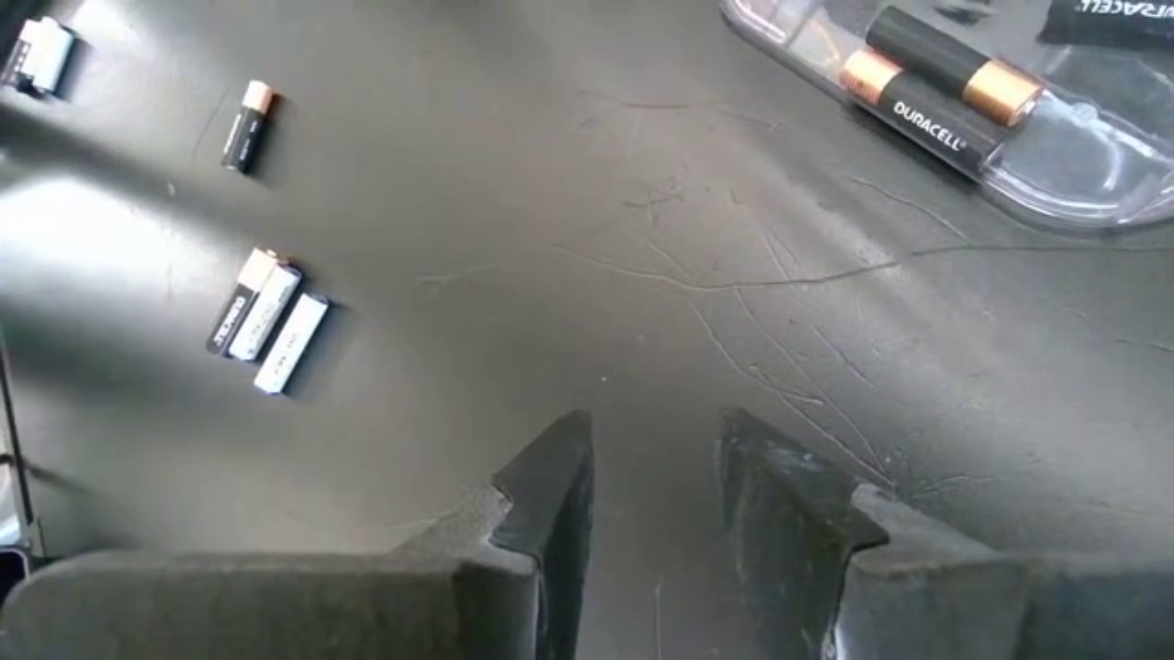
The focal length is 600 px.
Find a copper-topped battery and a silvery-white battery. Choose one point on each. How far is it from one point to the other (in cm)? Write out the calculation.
Copper-topped battery: at (973, 76), depth ~ 14.8 cm
Silvery-white battery: at (279, 365), depth ~ 23.5 cm
Offset in the image plane ~ 23.2 cm
Depth offset = 23.5 - 14.8 = 8.7 cm
Distance = sqrt(offset in the image plane**2 + depth offset**2) = sqrt(23.2**2 + 8.7**2) = 24.8 cm
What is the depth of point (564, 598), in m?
0.09
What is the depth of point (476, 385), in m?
0.20
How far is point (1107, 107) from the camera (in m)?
0.14
